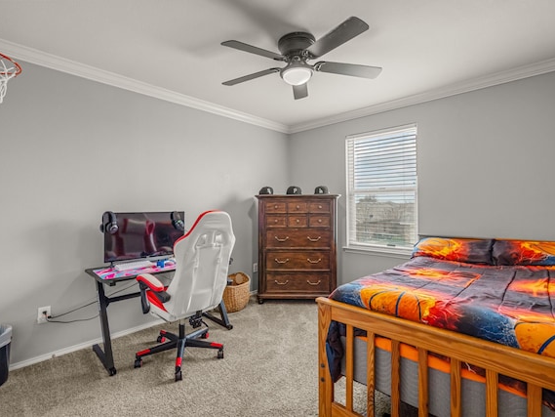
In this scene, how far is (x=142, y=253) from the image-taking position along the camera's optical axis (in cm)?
273

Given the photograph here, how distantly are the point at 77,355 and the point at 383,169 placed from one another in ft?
12.5

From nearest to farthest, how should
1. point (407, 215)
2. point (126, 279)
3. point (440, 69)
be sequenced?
point (126, 279) → point (440, 69) → point (407, 215)

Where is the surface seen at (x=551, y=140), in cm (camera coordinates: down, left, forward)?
(-62, -247, 275)

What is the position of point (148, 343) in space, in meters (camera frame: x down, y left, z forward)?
(1.25, 1.20, 2.69)

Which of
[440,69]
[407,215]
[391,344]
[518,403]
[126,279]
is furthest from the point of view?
[407,215]

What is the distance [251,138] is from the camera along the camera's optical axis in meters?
4.18

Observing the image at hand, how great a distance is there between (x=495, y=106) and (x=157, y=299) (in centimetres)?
362

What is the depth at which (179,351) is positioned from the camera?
226 centimetres

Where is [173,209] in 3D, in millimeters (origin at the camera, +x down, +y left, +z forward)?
(12, 1173, 3251)

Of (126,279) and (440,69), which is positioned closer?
(126,279)

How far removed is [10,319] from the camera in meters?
2.21

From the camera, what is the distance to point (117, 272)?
7.87 feet

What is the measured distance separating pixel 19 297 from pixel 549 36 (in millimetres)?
4584

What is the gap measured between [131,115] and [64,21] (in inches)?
40.4

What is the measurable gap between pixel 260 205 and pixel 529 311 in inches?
110

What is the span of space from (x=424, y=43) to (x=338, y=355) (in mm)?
2369

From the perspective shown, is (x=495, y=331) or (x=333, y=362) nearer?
(x=495, y=331)

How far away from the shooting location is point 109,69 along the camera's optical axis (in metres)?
2.65

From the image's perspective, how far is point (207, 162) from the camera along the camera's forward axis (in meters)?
3.61

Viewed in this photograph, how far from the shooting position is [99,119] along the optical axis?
270 centimetres

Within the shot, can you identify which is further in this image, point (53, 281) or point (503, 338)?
point (53, 281)

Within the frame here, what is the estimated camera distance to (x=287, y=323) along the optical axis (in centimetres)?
311
